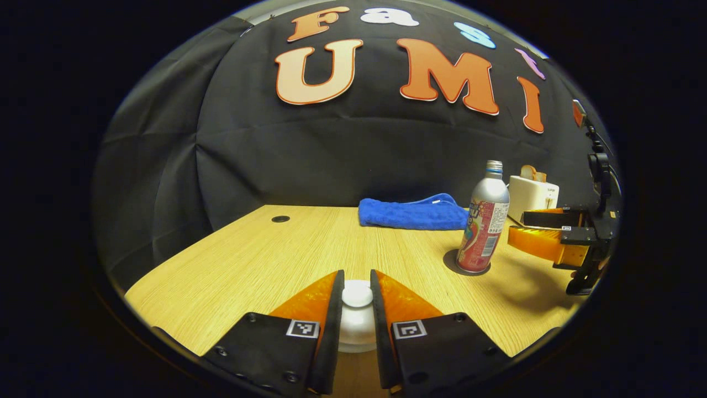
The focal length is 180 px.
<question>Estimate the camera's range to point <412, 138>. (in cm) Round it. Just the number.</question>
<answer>48</answer>
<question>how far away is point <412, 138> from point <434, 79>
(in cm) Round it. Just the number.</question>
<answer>25</answer>
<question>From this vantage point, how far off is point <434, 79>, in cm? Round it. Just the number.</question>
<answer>37</answer>
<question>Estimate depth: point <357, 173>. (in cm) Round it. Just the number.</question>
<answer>55</answer>
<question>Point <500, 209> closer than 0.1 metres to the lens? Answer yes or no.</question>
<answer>No.</answer>
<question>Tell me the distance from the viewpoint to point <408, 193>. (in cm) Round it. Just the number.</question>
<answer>57</answer>
